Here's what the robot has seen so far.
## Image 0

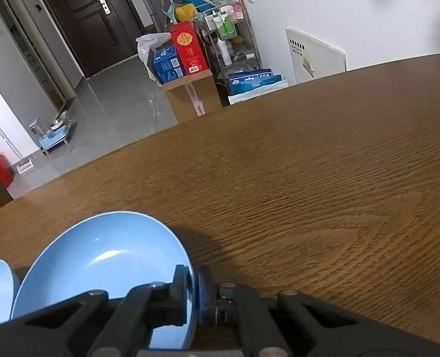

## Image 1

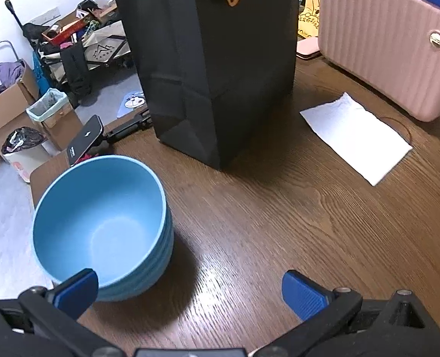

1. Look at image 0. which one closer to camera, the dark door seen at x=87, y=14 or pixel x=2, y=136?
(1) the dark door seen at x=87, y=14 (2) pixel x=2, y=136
2
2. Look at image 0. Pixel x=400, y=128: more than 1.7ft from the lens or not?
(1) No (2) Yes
1
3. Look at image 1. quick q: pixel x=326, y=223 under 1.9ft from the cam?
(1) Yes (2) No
1
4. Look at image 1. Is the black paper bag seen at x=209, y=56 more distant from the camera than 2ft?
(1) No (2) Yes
1
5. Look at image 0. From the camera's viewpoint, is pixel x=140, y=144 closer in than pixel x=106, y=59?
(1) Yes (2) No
1
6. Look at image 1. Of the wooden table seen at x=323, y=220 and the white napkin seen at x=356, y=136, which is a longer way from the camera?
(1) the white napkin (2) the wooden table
1
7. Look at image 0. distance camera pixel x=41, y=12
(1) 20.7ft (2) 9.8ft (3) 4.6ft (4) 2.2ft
2
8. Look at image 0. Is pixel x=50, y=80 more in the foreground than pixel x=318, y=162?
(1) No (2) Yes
1
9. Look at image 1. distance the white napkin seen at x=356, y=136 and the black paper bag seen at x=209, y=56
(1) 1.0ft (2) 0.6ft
1
